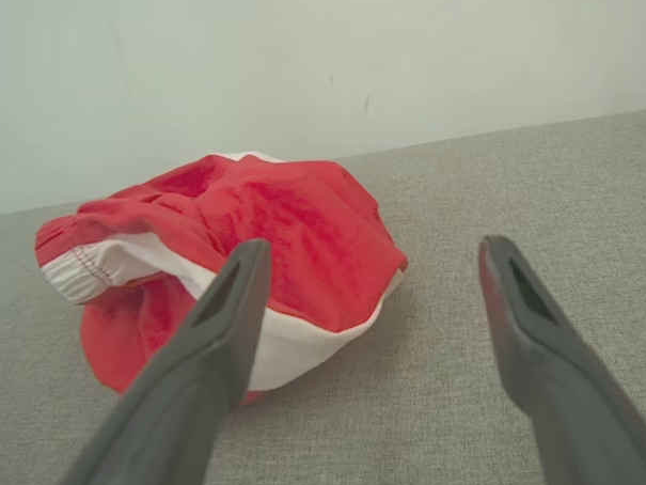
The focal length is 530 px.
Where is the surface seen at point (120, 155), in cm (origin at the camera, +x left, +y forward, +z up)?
(25.9, 71.2, 11.3)

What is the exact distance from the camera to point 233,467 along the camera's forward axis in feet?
0.691

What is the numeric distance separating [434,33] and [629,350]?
17.44 inches

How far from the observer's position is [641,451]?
5.8 centimetres

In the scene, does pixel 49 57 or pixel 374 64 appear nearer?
pixel 374 64

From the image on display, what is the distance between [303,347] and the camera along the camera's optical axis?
0.604 feet

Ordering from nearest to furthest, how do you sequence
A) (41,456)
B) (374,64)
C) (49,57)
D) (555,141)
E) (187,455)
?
(187,455), (41,456), (555,141), (374,64), (49,57)

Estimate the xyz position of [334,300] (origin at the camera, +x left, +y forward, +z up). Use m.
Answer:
(-0.005, 0.198, -0.022)

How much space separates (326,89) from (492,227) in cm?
36.8

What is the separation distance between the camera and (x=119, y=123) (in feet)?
2.263

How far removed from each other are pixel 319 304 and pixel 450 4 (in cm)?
45.2

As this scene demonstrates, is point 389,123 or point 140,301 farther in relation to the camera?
point 389,123

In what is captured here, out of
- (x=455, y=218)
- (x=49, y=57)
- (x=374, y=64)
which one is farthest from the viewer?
(x=49, y=57)

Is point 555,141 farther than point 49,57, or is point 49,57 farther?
point 49,57

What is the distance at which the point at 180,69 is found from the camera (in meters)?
0.634

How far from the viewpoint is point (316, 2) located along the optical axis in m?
0.561

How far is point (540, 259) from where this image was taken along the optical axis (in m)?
0.256

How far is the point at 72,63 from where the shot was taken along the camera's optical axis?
0.663 meters

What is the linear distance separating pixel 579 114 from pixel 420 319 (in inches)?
16.93

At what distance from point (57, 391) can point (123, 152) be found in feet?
1.604

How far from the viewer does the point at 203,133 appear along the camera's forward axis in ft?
2.194

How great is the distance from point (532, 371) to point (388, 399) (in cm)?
14.4

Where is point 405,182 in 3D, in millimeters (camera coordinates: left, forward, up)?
(-60, 376, 44)
